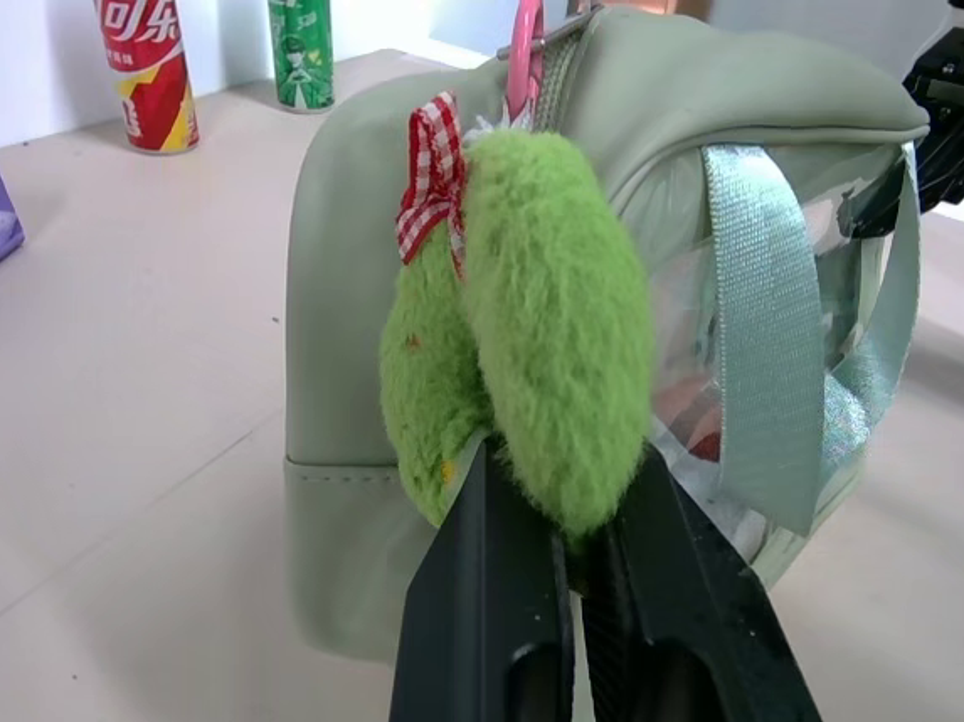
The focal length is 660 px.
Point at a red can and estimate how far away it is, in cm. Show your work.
Position in the image: (145, 73)
Endpoints: (117, 80), (185, 68)
Apparent size = √((185 - 117)² + (80 - 68)²) = 69 px
Physical size ≈ 5.0 cm
Distance from the camera = focal length × physical size / apparent size = 660 × 5.0 / 69 = 47.8 cm
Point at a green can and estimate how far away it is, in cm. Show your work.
Position in the image: (303, 53)
Endpoints: (272, 56), (331, 54)
Apparent size = √((331 - 272)² + (56 - 54)²) = 59 px
Physical size ≈ 5.4 cm
Distance from the camera = focal length × physical size / apparent size = 660 × 5.4 / 59 = 60.4 cm
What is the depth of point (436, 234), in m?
0.089
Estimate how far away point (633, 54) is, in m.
0.116
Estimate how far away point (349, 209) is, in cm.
12.2
